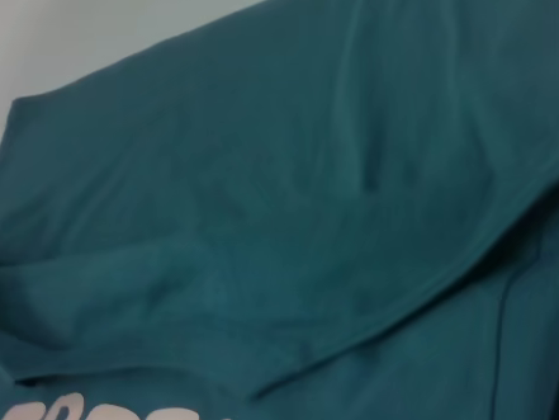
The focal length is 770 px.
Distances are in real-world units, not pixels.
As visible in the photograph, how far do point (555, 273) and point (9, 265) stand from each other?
1.310 ft

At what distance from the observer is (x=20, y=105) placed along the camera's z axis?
0.73 metres

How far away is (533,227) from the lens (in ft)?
0.98

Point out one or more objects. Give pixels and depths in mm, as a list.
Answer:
- shirt (312, 174): 416 mm

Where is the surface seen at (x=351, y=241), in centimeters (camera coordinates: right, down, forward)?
(3.4, 1.5, 36.2)

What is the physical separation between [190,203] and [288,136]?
0.07 m

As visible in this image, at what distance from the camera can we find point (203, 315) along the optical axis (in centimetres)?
39.6

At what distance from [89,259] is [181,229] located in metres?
0.08

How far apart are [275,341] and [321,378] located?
3.7cm

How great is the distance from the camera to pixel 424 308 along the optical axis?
1.021ft

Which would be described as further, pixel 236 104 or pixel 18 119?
pixel 18 119

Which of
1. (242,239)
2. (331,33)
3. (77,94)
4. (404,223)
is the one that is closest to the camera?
(404,223)

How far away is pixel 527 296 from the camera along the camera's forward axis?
0.28 metres

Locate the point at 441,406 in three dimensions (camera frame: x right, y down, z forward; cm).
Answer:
(5.9, 7.2, 28.0)

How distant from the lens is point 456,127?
371 millimetres

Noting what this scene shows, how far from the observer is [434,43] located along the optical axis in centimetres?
42.4

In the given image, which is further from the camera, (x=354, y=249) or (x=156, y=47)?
(x=156, y=47)

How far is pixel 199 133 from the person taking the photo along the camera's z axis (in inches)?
20.26
